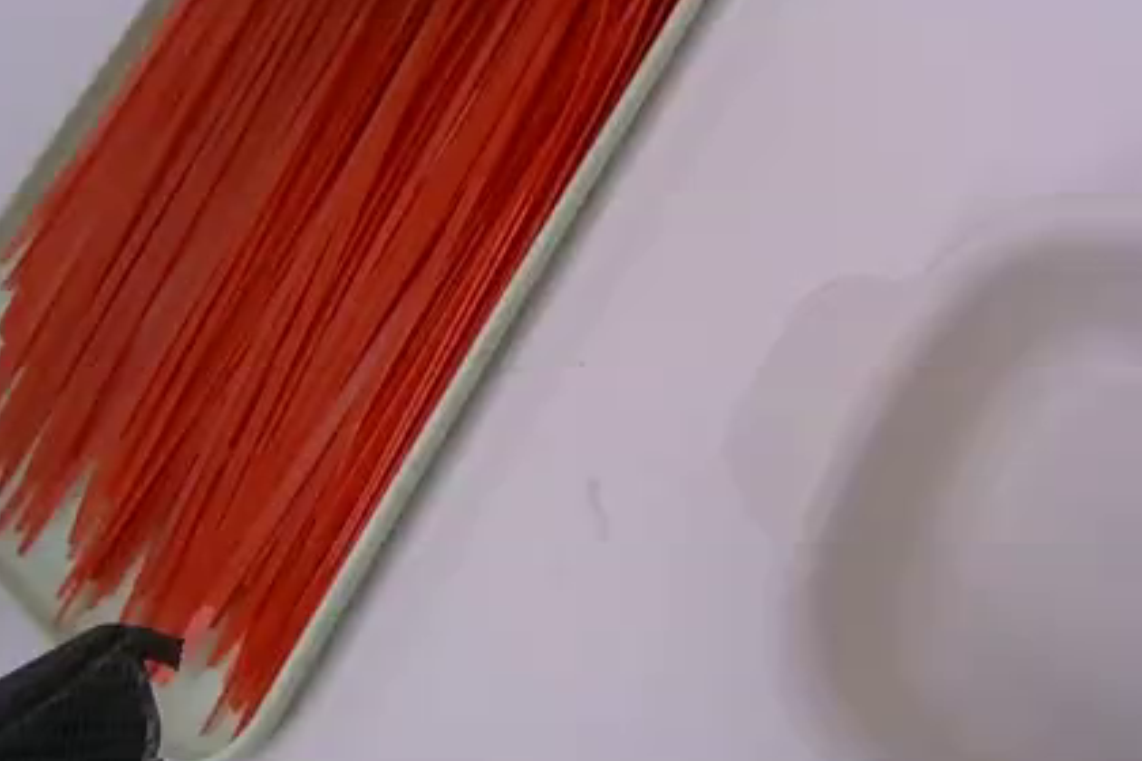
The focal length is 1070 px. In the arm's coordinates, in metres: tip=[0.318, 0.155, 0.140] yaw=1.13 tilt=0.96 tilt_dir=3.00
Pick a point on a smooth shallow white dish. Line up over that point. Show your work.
Smooth shallow white dish: pixel (1099, 441)
Spot straight below the gripper: (977, 754)
Offset right in the picture ~ 0.036 m
Offset up in the picture ~ 0.068 m
Picture right, in the arm's axes = (cos(yaw), sin(yaw)) = (cos(1.13), sin(1.13)) = (0.427, 0.904)
Picture up, in the arm's axes = (-sin(yaw), cos(yaw)) = (-0.904, 0.427)
Move = offset right * picture right + offset up * picture up = 0.036 * (0.427, 0.904) + 0.068 * (-0.904, 0.427) = (-0.046, 0.062) m
New position = tip + move = (0.318, 0.155) + (-0.046, 0.062) = (0.272, 0.217) m
Length of the move = sqrt((-0.046)**2 + 0.062**2) = 0.077 m
Lined up before moving (within 0.02 m)? 0.077 >= 0.02, so no
